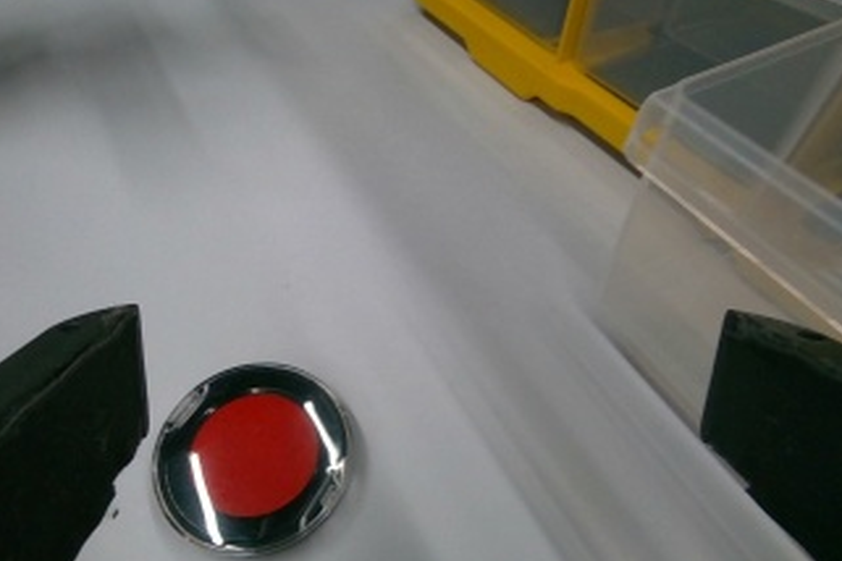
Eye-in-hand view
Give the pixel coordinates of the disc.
(253, 454)
